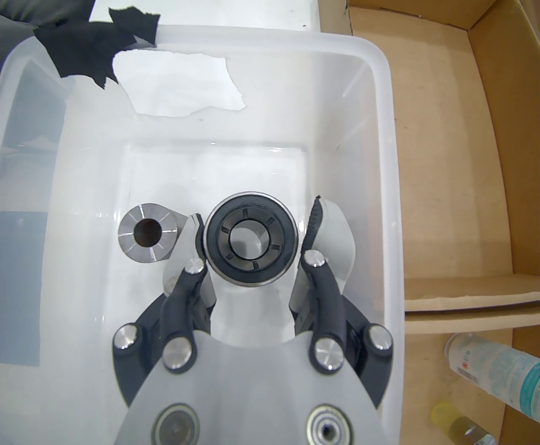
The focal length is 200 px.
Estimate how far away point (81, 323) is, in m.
0.162
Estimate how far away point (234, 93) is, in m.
0.129
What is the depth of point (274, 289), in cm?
17.7
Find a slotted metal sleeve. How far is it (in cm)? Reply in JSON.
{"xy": [125, 241], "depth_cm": 12.6}
